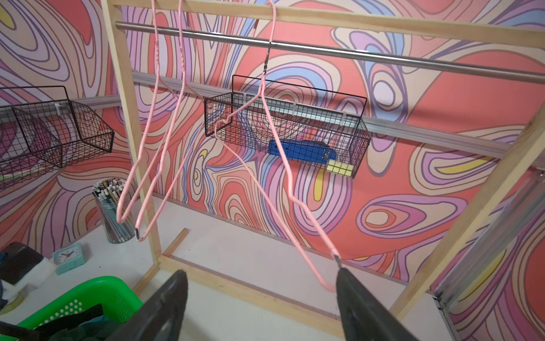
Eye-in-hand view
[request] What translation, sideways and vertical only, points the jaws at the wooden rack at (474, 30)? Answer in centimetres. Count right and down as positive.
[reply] [21.8, -12.1]
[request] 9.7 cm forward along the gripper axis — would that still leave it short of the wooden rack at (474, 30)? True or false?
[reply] true
